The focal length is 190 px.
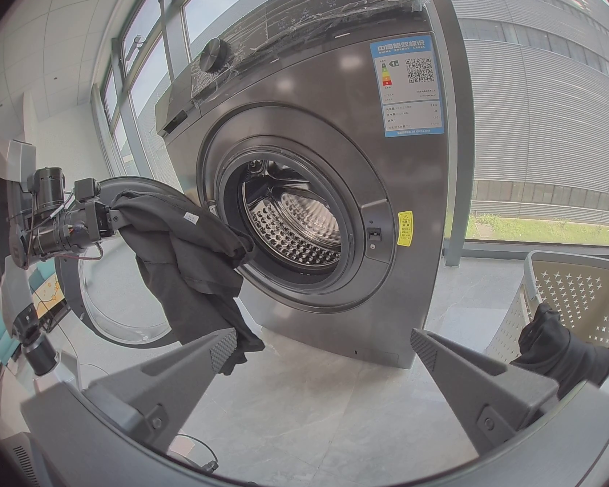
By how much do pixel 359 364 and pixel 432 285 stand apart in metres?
0.41

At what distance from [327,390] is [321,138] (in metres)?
0.63

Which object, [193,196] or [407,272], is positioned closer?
[407,272]

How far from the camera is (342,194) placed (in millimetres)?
263

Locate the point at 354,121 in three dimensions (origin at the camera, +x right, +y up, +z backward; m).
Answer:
(0.057, 0.142, -0.190)

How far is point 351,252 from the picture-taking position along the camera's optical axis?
1.005 ft

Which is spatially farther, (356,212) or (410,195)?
(356,212)

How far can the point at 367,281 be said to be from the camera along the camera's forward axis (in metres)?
0.33

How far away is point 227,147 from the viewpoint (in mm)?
315

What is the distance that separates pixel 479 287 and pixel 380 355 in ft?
1.77

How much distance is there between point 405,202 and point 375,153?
7.1 centimetres

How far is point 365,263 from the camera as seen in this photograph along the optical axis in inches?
12.16

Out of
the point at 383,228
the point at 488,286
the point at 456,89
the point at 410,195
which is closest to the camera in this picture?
the point at 410,195

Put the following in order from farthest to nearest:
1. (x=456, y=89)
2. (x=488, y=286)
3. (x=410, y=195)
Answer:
(x=488, y=286), (x=456, y=89), (x=410, y=195)

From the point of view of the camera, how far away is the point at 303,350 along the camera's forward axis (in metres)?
0.61

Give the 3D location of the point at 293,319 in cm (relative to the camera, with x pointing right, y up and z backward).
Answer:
(-3.3, -22.3, -53.9)

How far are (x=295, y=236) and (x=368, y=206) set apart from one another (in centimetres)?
34.9

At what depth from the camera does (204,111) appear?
276 mm

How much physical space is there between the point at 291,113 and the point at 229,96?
117 mm

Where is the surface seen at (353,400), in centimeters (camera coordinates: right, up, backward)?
(12.7, -44.5, -43.0)

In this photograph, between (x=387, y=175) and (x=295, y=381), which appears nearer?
(x=387, y=175)

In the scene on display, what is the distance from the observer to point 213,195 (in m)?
0.42

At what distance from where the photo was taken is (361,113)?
180 millimetres
